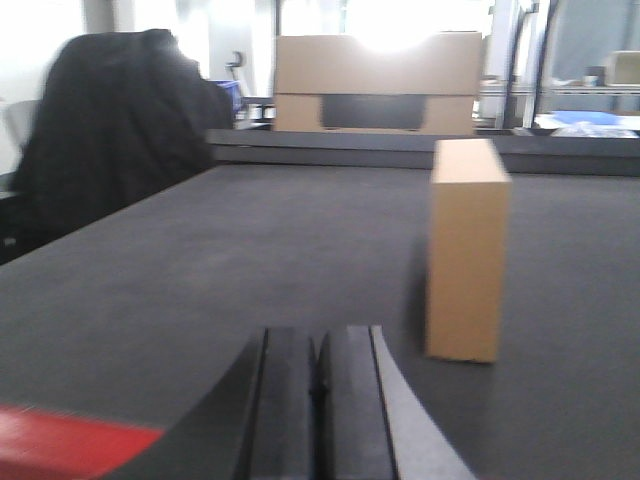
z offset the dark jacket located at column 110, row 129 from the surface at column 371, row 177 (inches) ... 9.6
